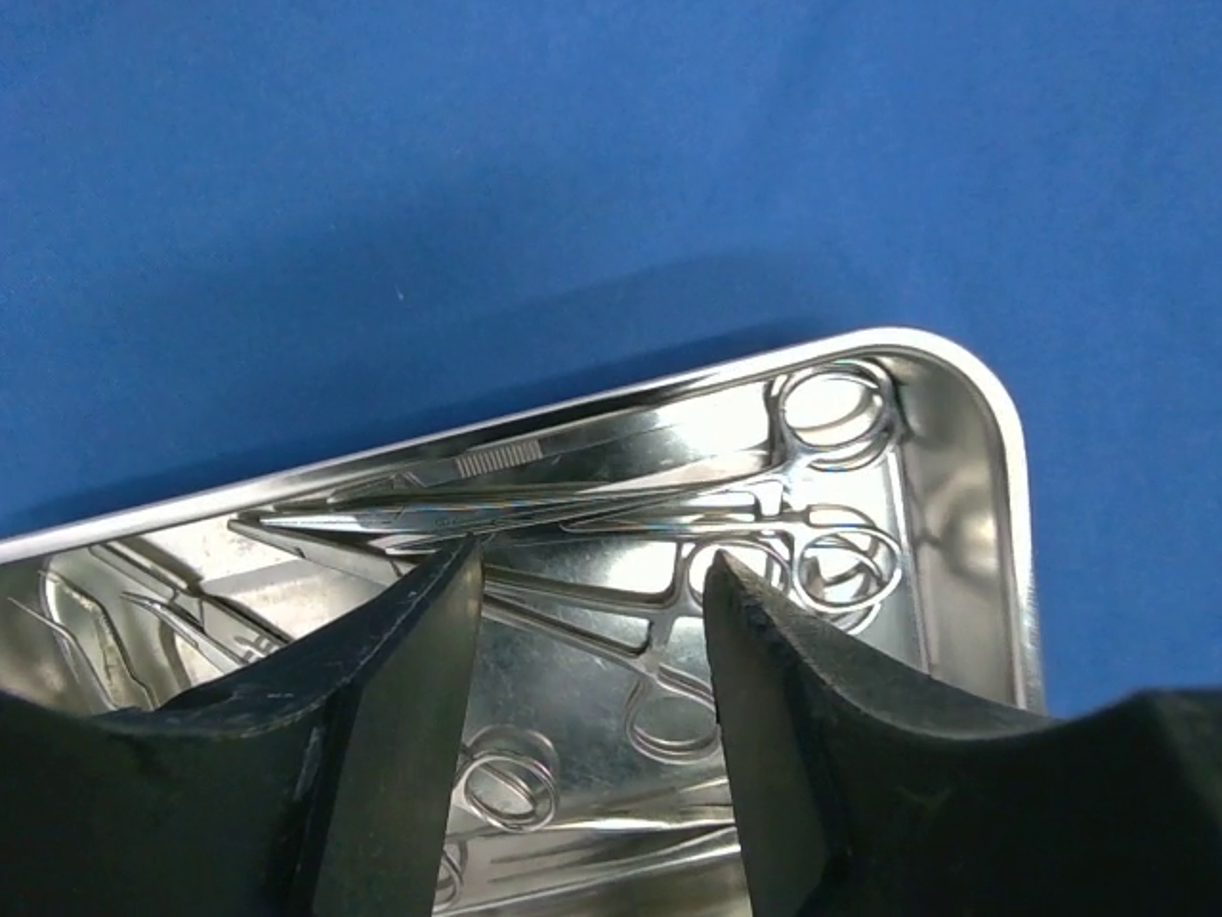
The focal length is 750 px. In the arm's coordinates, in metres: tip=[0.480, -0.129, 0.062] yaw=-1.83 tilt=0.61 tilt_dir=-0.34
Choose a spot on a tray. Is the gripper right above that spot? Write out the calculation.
Tray: at (592, 797)
Spot straight below the gripper: (582, 499)
Gap right in the image: about 0.002 m
Gap up in the image: about -0.089 m
Image right, in the arm's axes = (cos(yaw), sin(yaw)) = (cos(-1.83), sin(-1.83)) = (-0.256, -0.967)
Image up, in the arm's axes = (-sin(yaw), cos(yaw)) = (0.967, -0.256)
Move = gap right * image right + gap up * image up = 0.002 * (-0.256, -0.967) + (-0.089) * (0.967, -0.256) = (-0.087, 0.021) m
Target = tip + move = (0.480, -0.129) + (-0.087, 0.021) = (0.393, -0.108) m
Length of the move = sqrt((-0.087)^2 + 0.021^2) = 0.089 m
Lined up (within 0.02 m)? 0.089 >= 0.02, so no
